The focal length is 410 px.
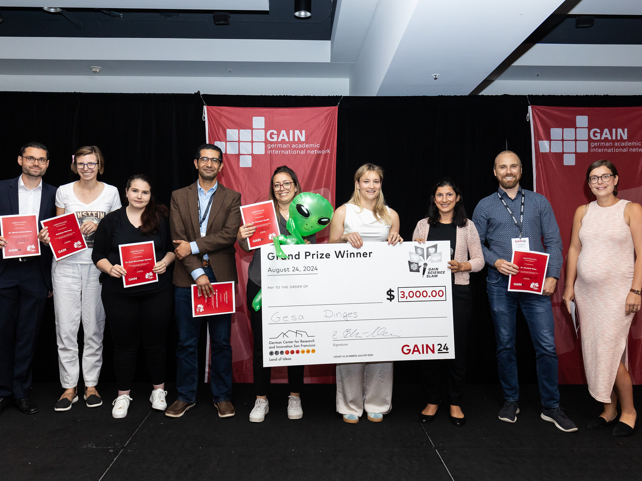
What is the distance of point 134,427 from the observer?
8.13 ft

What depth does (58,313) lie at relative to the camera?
268 centimetres

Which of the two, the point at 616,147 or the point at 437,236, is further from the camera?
the point at 616,147

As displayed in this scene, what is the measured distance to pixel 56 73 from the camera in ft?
14.4

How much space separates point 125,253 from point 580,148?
139 inches

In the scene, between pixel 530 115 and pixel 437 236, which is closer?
pixel 437 236

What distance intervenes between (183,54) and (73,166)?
6.27 ft

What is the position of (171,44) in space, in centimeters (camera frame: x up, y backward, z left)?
(194, -406, 148)

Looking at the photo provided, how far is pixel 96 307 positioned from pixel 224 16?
269 centimetres

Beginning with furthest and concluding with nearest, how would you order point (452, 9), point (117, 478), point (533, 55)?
point (533, 55)
point (452, 9)
point (117, 478)

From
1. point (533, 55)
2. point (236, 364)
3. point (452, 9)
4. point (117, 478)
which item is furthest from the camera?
point (533, 55)

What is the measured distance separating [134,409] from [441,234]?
7.55 ft

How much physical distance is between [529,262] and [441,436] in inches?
46.0

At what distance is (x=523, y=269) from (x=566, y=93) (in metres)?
3.06

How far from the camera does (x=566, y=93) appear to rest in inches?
183

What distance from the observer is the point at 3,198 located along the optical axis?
2645mm

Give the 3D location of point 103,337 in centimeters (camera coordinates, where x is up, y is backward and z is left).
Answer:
(-79, -333, 177)

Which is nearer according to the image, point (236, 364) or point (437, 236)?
point (437, 236)

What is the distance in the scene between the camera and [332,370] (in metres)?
3.34

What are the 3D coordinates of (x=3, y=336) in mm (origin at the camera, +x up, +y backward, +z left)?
(-624, -2627, 2053)

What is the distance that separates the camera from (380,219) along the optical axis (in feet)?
8.29

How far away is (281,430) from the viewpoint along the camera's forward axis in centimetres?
247

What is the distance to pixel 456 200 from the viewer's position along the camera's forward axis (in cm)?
256
